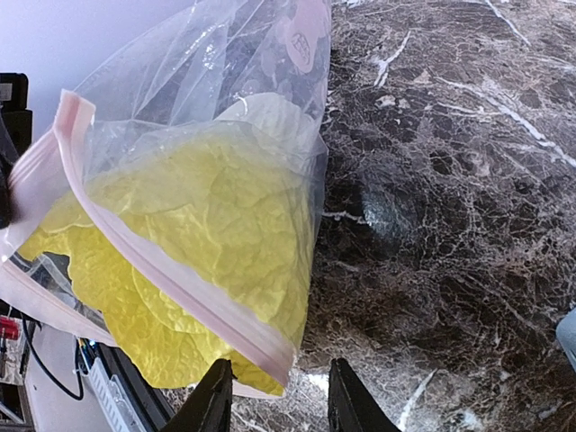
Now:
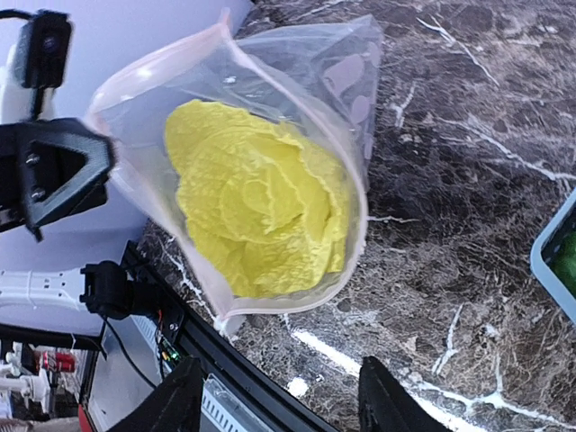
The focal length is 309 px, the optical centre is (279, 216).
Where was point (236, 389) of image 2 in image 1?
[135, 401]
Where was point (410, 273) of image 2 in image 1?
[360, 305]
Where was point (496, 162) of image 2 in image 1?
[521, 149]
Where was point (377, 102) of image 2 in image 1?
[354, 54]
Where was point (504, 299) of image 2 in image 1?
[503, 375]
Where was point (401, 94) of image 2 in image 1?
[389, 45]
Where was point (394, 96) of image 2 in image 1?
[379, 48]
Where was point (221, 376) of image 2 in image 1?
[124, 382]
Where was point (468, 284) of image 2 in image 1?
[449, 342]
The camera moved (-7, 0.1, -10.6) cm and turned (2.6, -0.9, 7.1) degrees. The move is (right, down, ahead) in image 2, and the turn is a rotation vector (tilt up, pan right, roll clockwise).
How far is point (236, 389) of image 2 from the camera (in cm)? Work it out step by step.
Match in image 1: (135, 401)
Lens distortion: too large to triangulate
Depth by eye ≈ 37.2 cm
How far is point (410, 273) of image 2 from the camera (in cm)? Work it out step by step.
Match in image 1: (360, 305)
Lens distortion: too large to triangulate
Depth by eye ≈ 28.6 cm
